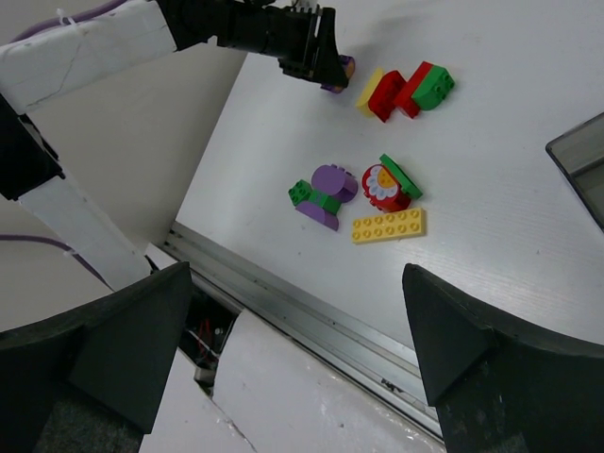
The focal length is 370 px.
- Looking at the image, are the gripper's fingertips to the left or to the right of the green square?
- Left.
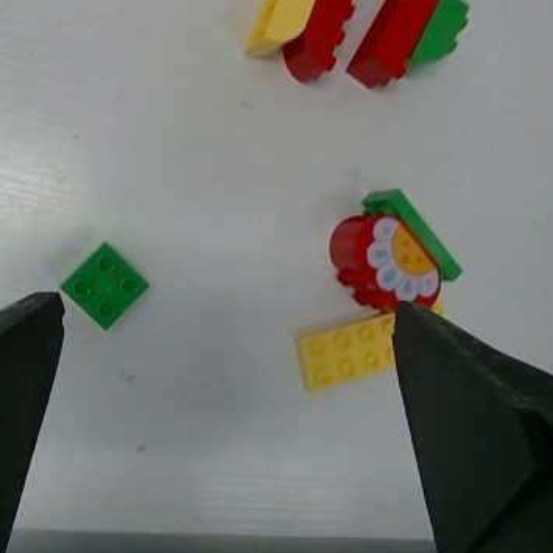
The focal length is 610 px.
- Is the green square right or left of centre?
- Left.
